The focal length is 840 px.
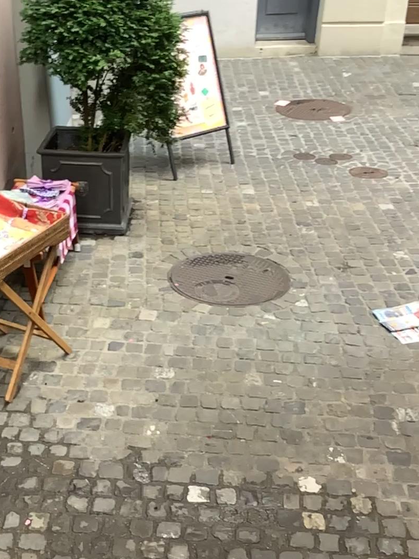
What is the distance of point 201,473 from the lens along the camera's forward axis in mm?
3457

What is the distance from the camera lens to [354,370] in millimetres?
4163

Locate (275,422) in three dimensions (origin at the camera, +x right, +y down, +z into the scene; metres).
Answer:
(0.30, 0.64, 3.79)

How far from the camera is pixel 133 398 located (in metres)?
3.90

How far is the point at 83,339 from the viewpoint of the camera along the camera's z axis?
4.32 metres

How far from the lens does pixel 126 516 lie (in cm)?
323

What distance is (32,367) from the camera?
4076mm

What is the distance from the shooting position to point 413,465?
356cm

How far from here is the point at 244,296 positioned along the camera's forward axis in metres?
4.76

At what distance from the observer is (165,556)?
3064 millimetres
